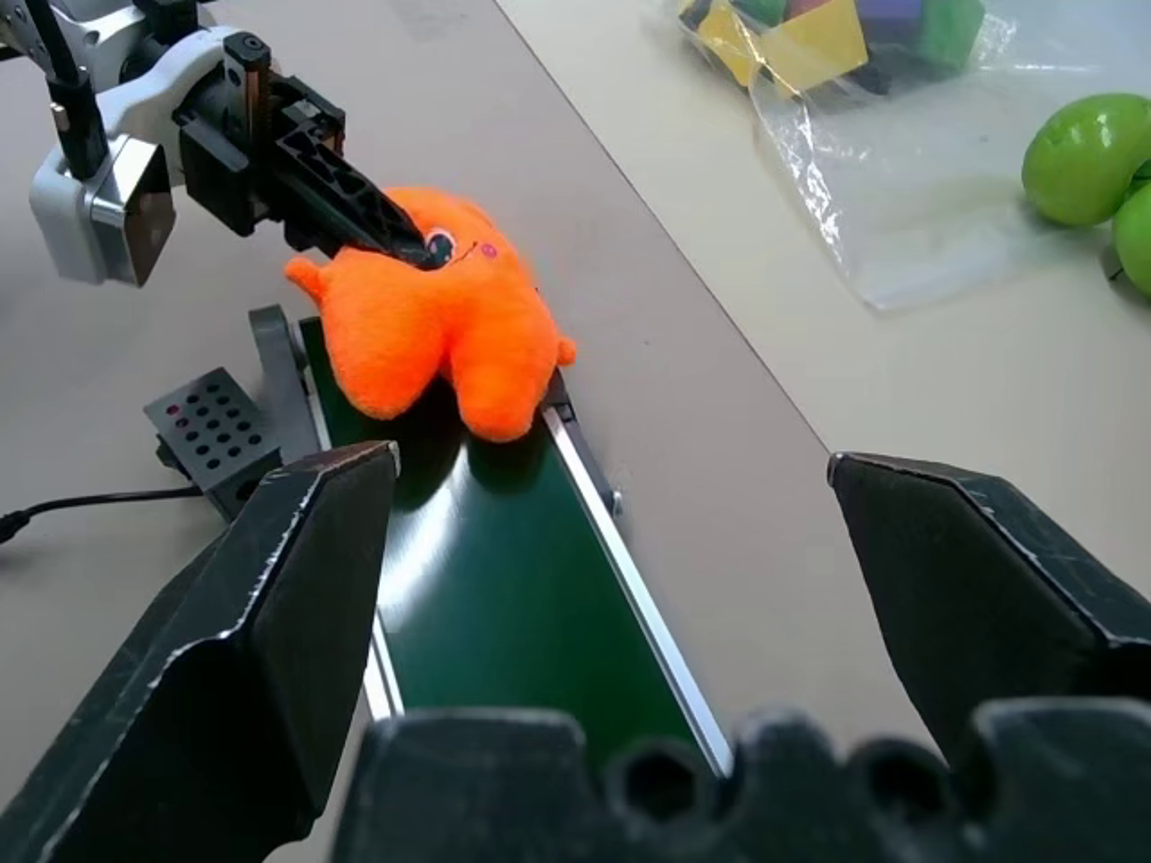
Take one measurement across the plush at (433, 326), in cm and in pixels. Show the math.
Real size ≈ 8.2 cm
Endpoints: (380, 253), (515, 438)
Size in the image = √((515 - 380)² + (438 - 253)²) = 229 px
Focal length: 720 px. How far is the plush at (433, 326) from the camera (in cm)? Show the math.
Distance = focal length · real size / size in the image = 720 · 8.2 / 229 = 25.8 cm
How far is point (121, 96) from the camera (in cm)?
23.0
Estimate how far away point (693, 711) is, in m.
0.21
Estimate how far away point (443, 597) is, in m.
0.23
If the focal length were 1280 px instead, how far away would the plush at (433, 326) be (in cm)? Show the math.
Distance = focal length · real size / size in the image = 1280 · 8.2 / 229 = 45.8 cm
